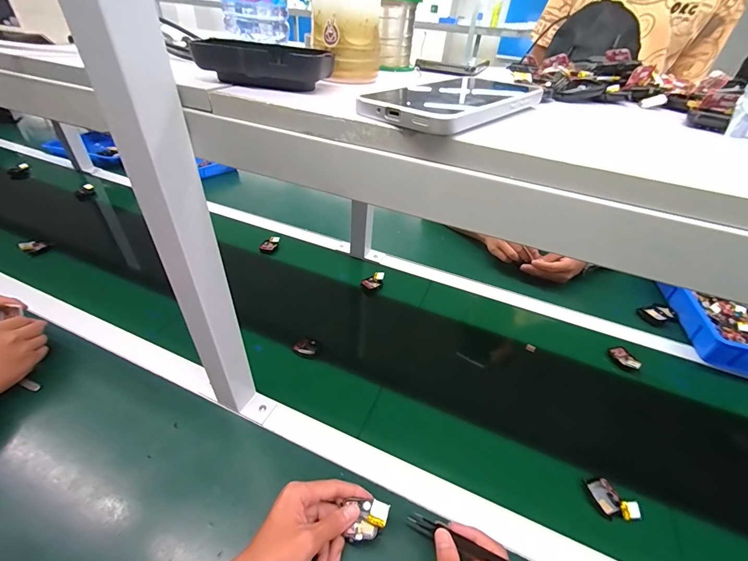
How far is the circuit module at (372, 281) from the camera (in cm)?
74.6
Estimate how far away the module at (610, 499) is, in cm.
44.1
